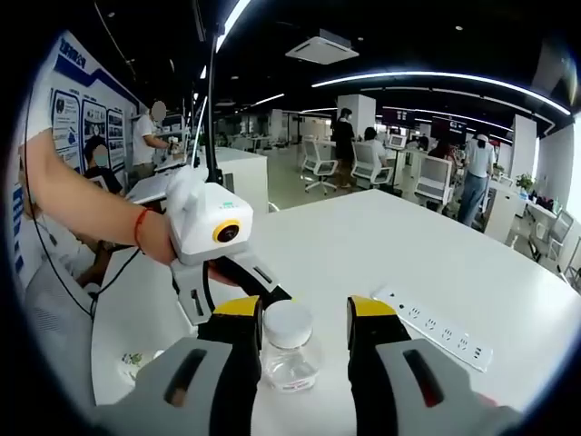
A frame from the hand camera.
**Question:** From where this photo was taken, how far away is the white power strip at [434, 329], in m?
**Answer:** The white power strip at [434, 329] sits about 0.227m away.

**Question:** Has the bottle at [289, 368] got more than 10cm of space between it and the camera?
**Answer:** Yep

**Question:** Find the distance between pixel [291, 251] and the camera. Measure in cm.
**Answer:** I'd say 46.3cm.

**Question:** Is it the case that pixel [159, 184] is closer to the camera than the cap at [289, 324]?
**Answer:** Nope

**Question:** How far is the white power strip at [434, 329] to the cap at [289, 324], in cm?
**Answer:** Just about 30.8cm.

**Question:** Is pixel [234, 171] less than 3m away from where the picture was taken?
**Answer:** Yep

